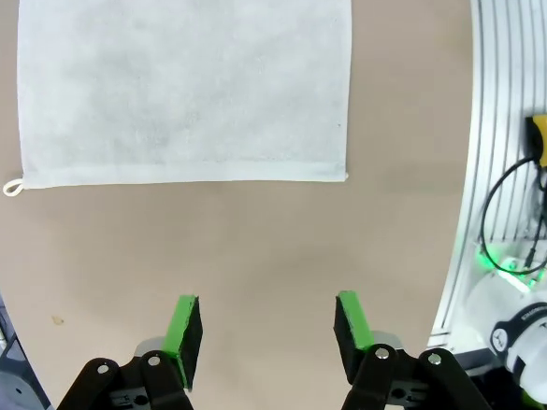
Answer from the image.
Along the camera's viewing axis, the spot at pixel <61, 104> is 29.5 centimeters out.
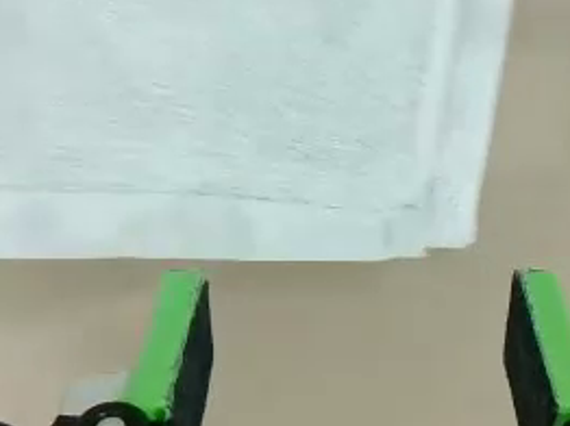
Along the camera's viewing axis, the spot at pixel <499, 166> is 24.4 centimeters out.
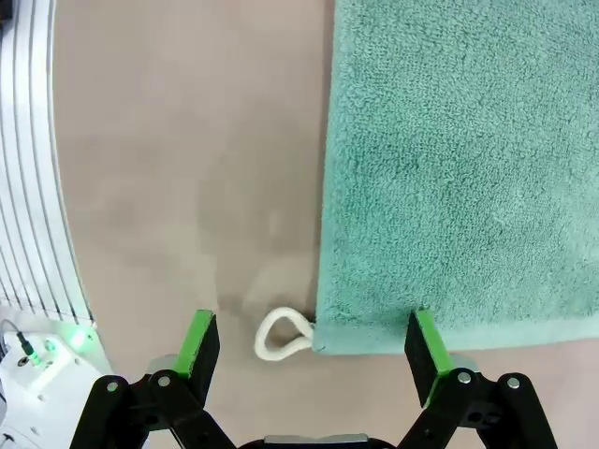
Along the camera's viewing axis, the spot at pixel <371, 404> is 17.7 centimeters out.
